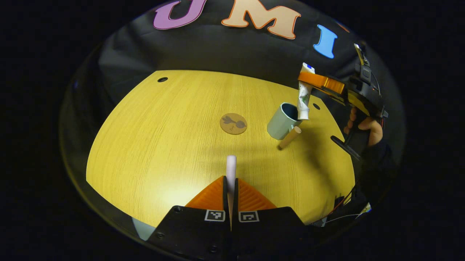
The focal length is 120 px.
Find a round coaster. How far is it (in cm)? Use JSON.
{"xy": [233, 123], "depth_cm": 36.7}
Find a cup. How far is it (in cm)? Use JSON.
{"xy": [283, 122], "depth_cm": 29.8}
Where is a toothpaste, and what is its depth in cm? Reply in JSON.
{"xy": [306, 87], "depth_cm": 21.2}
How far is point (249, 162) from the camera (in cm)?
29.6
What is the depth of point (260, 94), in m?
0.52
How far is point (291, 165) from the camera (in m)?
0.31
